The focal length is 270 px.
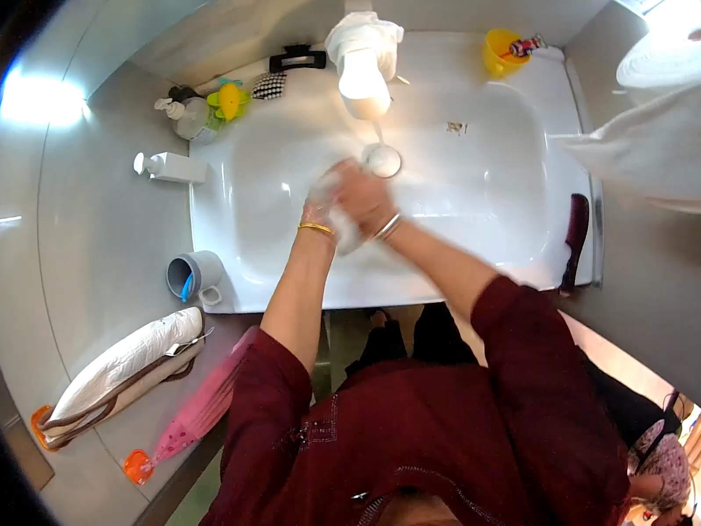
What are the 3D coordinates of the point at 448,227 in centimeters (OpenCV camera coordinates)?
(19.5, -7.2, 51.4)

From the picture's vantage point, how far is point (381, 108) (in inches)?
9.31

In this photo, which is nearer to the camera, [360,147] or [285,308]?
[285,308]

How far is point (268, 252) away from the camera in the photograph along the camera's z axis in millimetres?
556

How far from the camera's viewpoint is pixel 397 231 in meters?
0.358

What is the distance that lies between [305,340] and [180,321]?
0.220 m

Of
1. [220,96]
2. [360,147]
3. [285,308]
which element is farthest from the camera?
[360,147]

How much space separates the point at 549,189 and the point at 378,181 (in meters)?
0.329

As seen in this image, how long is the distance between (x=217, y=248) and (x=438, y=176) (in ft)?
1.601

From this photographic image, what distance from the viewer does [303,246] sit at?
1.221 feet

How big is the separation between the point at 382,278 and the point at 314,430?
26.4 cm

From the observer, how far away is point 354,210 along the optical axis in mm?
361

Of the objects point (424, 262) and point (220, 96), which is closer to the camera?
point (424, 262)

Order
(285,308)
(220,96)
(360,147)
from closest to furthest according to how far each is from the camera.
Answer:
(285,308), (220,96), (360,147)

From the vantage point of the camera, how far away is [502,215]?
446mm

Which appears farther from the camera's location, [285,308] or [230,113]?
[230,113]

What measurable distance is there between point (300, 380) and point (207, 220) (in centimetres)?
38.3

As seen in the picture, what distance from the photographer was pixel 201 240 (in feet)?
1.646

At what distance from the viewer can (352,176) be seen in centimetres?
35.1

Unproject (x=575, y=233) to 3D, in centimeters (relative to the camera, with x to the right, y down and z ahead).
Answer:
(40.8, -5.6, 36.6)

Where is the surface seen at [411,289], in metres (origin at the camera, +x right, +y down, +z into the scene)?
(0.095, 0.042, 0.414)

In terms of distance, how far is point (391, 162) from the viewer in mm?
540

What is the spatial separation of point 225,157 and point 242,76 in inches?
7.15
